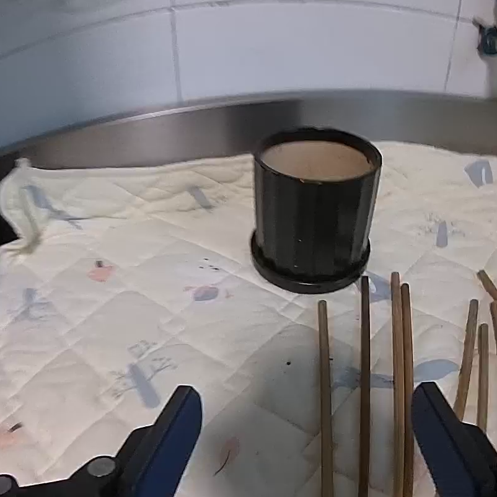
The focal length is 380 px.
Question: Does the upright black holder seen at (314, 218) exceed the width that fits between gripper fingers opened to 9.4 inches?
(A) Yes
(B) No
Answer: (B) No

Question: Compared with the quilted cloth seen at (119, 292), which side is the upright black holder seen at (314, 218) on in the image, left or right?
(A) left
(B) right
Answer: (B) right

